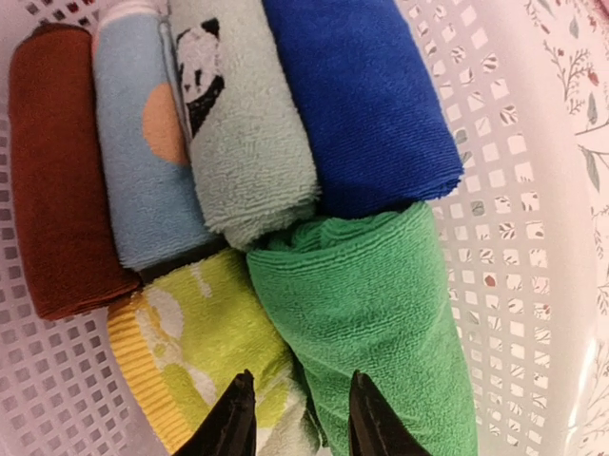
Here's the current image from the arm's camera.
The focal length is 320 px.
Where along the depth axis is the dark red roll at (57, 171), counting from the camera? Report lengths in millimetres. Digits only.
116
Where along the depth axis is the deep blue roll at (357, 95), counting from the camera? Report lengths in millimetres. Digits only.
112
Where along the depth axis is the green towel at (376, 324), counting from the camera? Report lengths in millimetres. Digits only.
105
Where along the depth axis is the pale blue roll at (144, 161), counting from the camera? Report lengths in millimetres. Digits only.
126
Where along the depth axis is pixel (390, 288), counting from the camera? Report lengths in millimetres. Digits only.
103
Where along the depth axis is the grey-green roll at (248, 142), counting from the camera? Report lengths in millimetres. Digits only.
114
